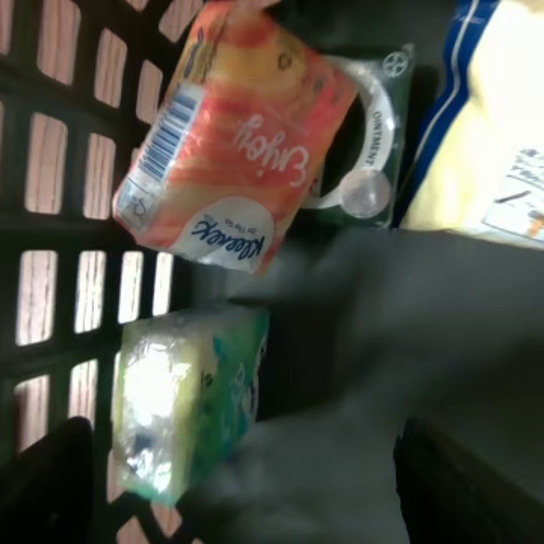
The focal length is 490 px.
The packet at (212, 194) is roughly 5.3cm across.
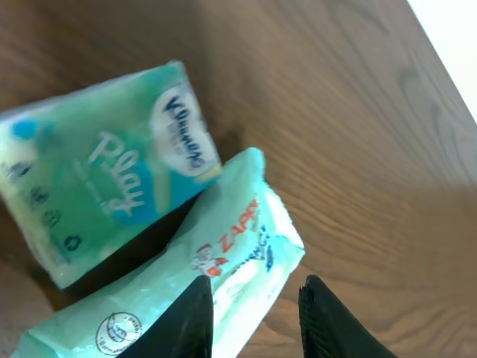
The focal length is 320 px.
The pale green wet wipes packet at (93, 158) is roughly 4.9cm across.
